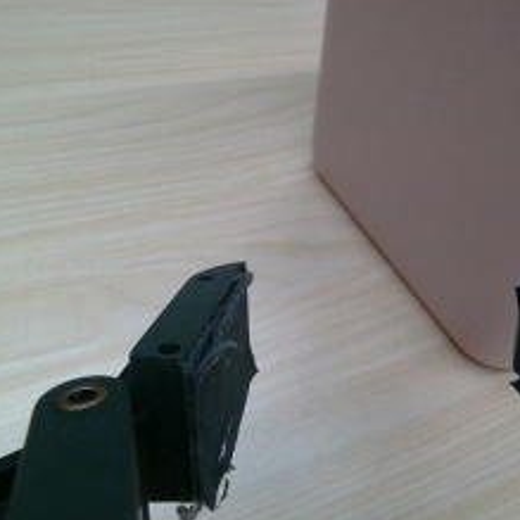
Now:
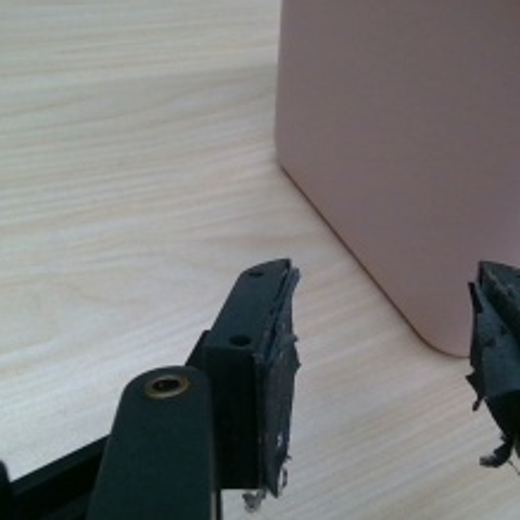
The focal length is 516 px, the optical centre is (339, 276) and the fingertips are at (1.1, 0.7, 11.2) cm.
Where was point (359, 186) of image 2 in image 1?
[400, 195]
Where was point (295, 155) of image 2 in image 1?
[332, 162]
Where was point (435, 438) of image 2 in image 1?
[475, 451]
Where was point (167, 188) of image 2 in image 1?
[206, 194]
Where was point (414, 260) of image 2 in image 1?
[455, 270]
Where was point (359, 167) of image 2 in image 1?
[401, 176]
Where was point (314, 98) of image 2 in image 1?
[357, 107]
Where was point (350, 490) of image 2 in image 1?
[389, 501]
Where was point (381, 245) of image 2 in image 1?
[420, 254]
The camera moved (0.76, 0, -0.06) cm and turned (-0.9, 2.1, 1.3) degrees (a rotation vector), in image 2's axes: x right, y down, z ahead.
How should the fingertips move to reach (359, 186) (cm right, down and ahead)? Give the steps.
In image 1: (400, 195)
Lens distortion: small
Without the rotation = (400, 195) rotated by (0.9, -2.1, -1.3) degrees = (379, 186)
Disparity in x = 379 − 359 = 20 px
Pixels from centre = 379 − 339 = 40 px
Depth = (focal length × move right − pixels from centre × move ahead) ÷ disparity = (516 × 0.76 − 40 × (-0.06)) ÷ 20 = (392.16 − (-2.4)) ÷ 20 = 394.56 ÷ 20 = 19.7 cm
Right of the camera = (x − centre x) × depth ÷ focal length = (359 − 339) × 19.7 ÷ 516 = 0.8 cm
Down from the camera = (y − centre y) × depth ÷ focal length = (186 − 276) × 19.7 ÷ 516 = -3.4 cm
Offset = (right, down, depth) − fingertips = (0.8, -3.4, 19.7) − (1.1, 0.7, 11.2) = (-0.3, -4.1, 8.5) cm
Between the fingers? no
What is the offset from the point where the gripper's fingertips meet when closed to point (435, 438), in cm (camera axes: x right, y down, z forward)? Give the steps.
In image 1: (475, 451)
Lens distortion: small
Without the rotation = (475, 451) rotated by (0.9, -2.1, -1.3) degrees = (458, 438)
Disparity in x = 458 − 435 = 23 px
Pixels from centre = 458 − 339 = 119 px
Depth = (focal length × move right − pixels from centre × move ahead) ÷ disparity = (516 × 0.76 − 119 × (-0.06)) ÷ 23 = (392.16 − (-7.14)) ÷ 23 = 399.3 ÷ 23 = 17.4 cm
Right of the camera = (x − centre x) × depth ÷ focal length = (435 − 339) × 17.4 ÷ 516 = 3.2 cm
Down from the camera = (y − centre y) × depth ÷ focal length = (438 − 276) × 17.4 ÷ 516 = 5.5 cm
Offset = (right, down, depth) − fingertips = (3.2, 5.5, 17.4) − (1.1, 0.7, 11.2) = (2.1, 4.8, 6.2) cm
Between the fingers? no
